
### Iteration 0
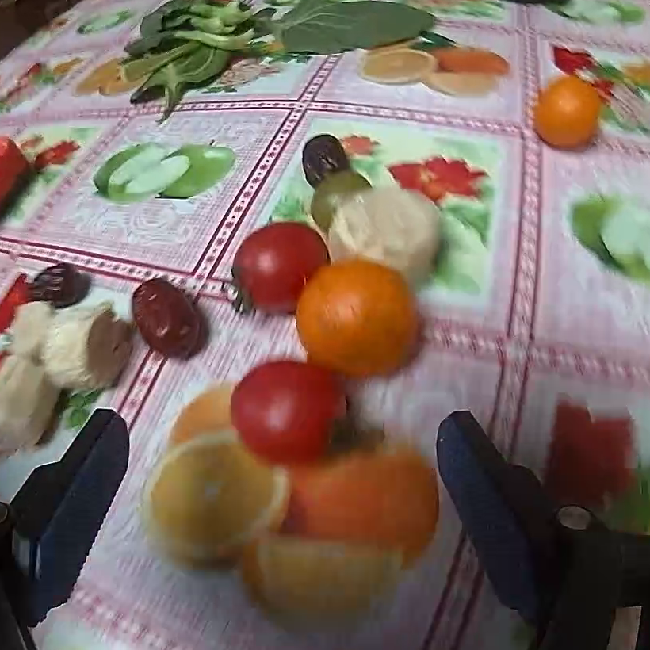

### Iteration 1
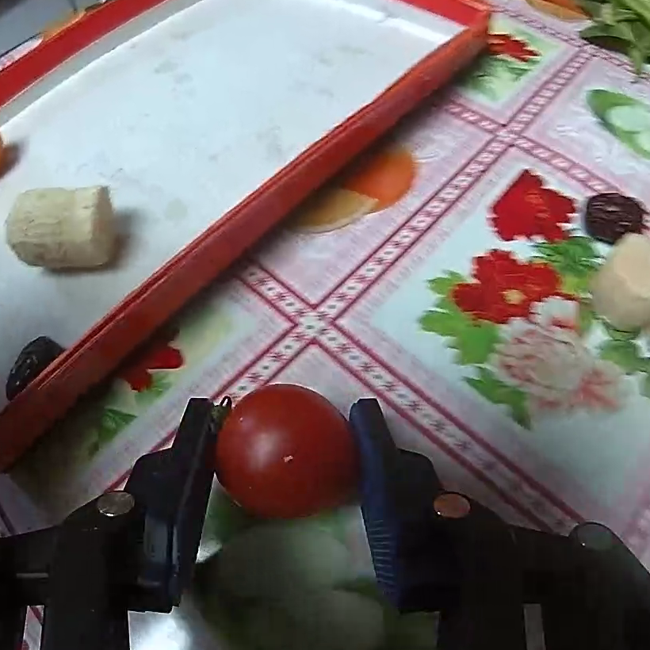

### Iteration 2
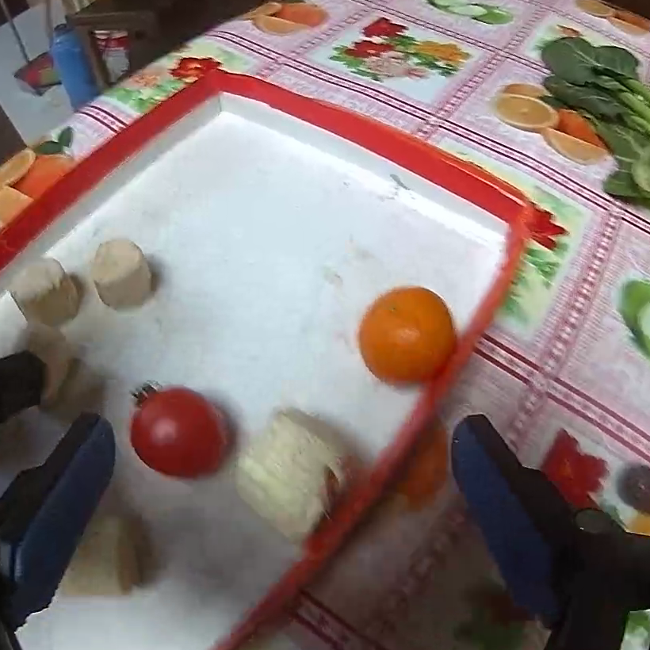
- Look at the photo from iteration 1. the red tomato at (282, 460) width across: 31 mm
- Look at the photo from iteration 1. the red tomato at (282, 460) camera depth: 97 mm
